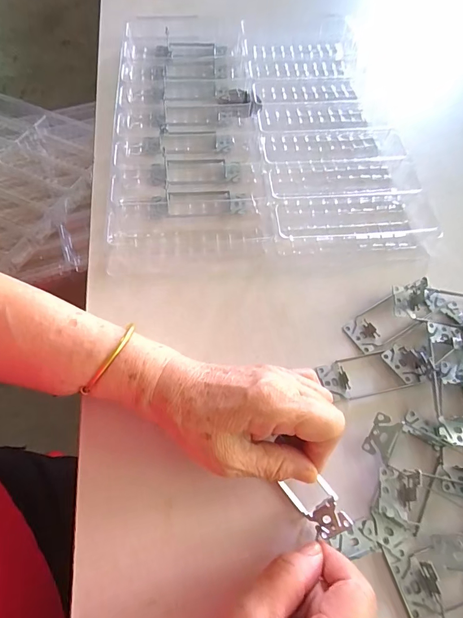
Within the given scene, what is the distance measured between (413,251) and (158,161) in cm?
31.3

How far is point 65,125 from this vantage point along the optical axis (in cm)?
75.4

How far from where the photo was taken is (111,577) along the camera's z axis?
0.26 m

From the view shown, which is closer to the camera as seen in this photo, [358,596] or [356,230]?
[358,596]

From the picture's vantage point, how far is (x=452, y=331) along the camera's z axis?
13.50 inches

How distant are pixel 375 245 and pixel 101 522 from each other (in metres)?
0.36

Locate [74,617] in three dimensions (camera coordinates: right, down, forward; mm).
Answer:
(-104, 205, 246)

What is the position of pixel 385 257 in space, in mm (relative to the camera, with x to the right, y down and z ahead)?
(163, -54, 392)

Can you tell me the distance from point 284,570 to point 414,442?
0.15 metres

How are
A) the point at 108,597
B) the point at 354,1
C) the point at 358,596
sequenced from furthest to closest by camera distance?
1. the point at 354,1
2. the point at 108,597
3. the point at 358,596

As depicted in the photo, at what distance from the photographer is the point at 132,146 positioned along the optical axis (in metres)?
0.46

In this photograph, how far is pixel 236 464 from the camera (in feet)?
0.79

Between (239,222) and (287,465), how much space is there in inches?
10.05

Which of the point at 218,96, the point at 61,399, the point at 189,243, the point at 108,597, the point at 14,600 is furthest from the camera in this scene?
the point at 61,399

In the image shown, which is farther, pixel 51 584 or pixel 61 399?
pixel 61 399

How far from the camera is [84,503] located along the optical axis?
27.9 centimetres

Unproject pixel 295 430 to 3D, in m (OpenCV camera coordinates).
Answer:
(0.040, 0.077, 0.236)

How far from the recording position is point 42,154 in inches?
28.56

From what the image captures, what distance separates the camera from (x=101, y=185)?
0.44m

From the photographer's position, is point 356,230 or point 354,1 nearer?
point 356,230

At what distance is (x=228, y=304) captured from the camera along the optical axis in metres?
0.36

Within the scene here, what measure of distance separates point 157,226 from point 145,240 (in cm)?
2.1

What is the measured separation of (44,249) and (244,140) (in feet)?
1.33
